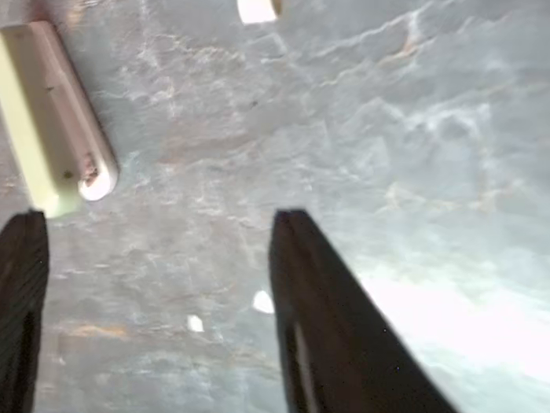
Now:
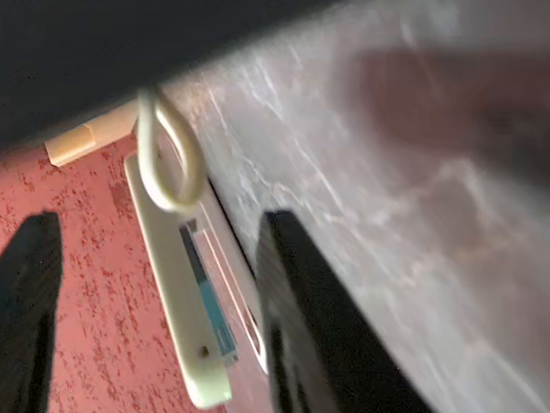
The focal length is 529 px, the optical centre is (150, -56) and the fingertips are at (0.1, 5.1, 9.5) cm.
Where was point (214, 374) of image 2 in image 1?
[72, 190]
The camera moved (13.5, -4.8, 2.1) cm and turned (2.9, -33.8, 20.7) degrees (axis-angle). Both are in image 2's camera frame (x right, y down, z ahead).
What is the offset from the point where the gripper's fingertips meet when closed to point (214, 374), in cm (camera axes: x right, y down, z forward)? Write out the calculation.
Match in image 1: (72, 190)
Lens distortion: small
Corrected for the turn = (72, 190) rotated by (-2.9, 33.8, -20.7) degrees = (519, 215)
Shift in x = 519 - 214 = 305 px
Pixels from centre = 519 - 150 = 369 px
Depth = (focal length · move right - pixels from centre · move ahead) / shift = (529 · 13.5 - 369 · 2.1) / 305 = (7141.5 - 774.9) / 305 = 6366.6 / 305 = 20.9 cm
Right of the camera ≈ 2.6 cm
Down from the camera ≈ 15.8 cm
Offset = (right, down, depth) - fingertips = (2.6, 15.8, 20.9) - (0.1, 5.1, 9.5) = (2.5, 10.7, 11.4) cm
Is that point where the fingertips would close? no
